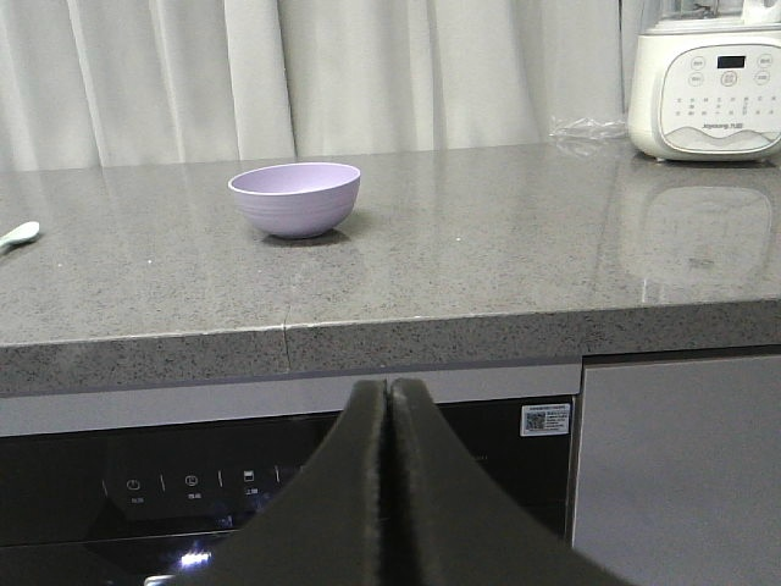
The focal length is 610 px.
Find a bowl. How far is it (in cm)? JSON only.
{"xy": [295, 199], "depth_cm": 56.4}
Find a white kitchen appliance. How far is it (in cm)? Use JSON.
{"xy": [710, 79], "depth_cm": 75.7}
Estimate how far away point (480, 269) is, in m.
0.521
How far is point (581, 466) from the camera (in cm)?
51.8
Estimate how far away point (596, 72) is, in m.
1.020
